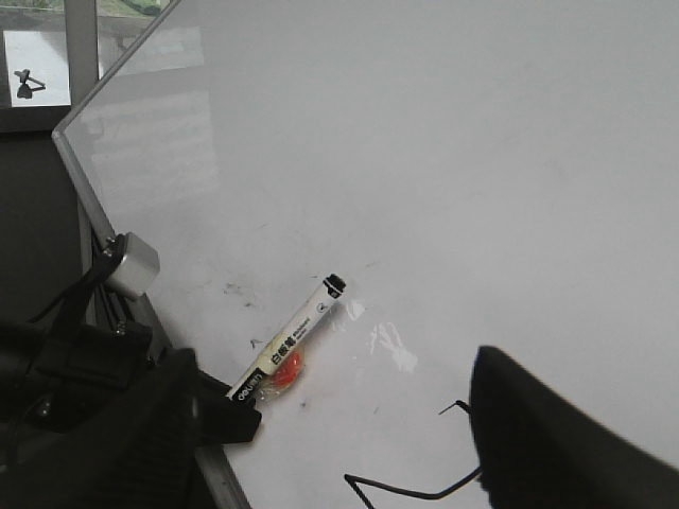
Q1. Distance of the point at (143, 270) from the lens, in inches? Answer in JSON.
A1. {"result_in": 11.7}

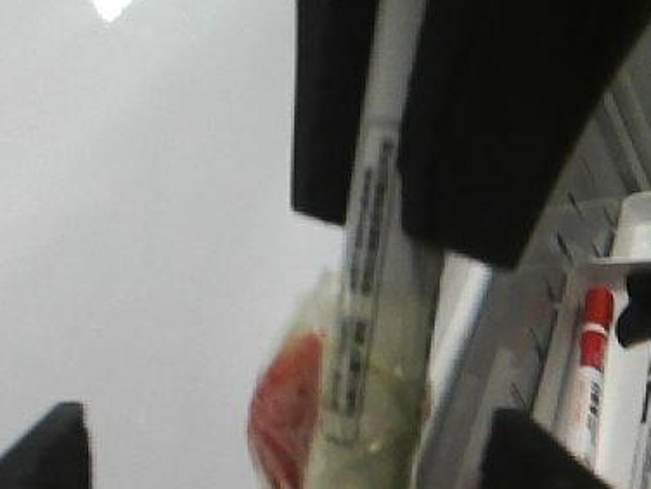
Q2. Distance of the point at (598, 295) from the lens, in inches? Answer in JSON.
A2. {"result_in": 19.9}

